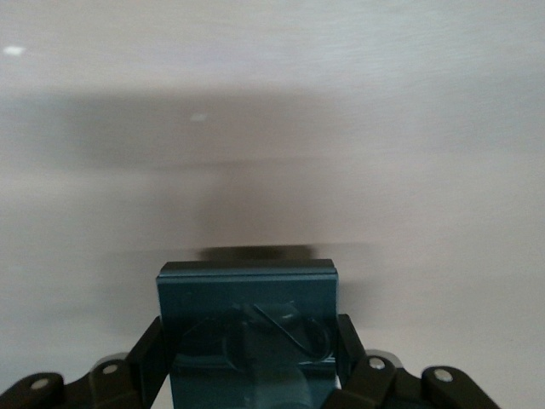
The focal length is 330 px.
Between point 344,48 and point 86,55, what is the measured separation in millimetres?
100

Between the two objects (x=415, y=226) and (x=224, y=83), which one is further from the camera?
(x=415, y=226)

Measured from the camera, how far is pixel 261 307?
0.419ft

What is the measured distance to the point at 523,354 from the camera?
18.0 cm

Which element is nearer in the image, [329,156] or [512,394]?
[329,156]

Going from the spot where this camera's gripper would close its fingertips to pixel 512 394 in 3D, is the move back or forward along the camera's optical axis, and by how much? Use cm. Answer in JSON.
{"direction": "forward", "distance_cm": 2.6}

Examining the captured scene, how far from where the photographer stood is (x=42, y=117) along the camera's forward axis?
0.439 feet

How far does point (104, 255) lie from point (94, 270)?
10 mm

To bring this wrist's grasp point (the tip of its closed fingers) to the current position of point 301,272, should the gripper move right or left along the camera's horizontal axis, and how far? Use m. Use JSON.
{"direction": "right", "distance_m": 0.021}

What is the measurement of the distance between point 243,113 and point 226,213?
0.045 metres

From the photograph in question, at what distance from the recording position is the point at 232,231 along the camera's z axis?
153 millimetres

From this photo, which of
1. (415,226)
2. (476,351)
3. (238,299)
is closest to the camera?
(238,299)

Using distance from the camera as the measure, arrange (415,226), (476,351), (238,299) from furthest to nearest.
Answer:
(476,351) → (415,226) → (238,299)

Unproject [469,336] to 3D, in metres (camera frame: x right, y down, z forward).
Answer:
(0.104, 0.070, 0.175)

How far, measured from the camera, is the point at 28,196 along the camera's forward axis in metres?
0.145

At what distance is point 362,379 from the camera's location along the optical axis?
0.327 feet

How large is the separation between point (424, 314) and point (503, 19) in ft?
0.444

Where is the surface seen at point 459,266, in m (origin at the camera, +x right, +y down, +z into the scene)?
(0.091, 0.030, 0.160)

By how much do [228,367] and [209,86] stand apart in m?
0.113

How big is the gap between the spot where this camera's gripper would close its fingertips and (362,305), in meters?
0.056

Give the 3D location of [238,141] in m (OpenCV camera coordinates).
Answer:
(-0.015, -0.027, 0.139)

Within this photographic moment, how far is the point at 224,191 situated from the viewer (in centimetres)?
14.6

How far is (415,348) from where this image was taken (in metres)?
0.176

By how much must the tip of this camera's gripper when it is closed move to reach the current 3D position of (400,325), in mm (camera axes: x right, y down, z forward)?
(77, 3, 8)

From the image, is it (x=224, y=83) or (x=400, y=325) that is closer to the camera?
(x=224, y=83)

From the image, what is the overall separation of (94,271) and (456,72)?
0.183 meters

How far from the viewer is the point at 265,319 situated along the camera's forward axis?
12.9cm
